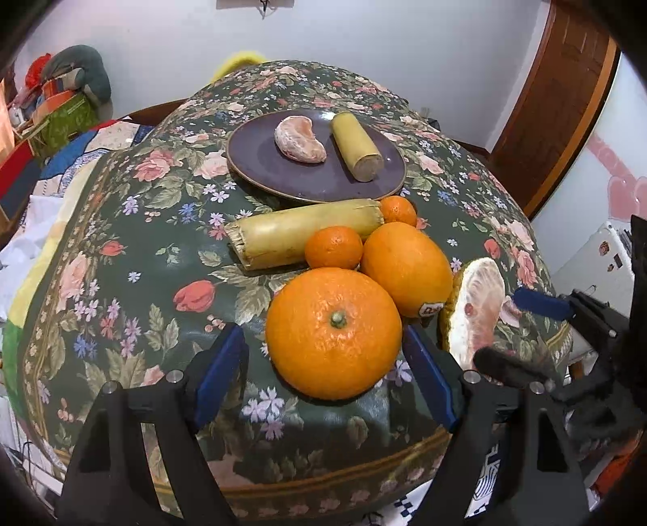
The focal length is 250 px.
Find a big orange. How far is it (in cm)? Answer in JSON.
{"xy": [334, 332], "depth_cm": 9.7}
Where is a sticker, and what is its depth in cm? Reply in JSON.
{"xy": [430, 309], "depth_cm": 12.9}
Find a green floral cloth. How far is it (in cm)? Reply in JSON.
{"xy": [121, 243], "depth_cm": 14.7}
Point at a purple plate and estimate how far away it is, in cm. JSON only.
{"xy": [283, 170], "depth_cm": 23.0}
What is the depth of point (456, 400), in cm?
6.2
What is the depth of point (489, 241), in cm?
21.4
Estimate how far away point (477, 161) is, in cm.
36.6
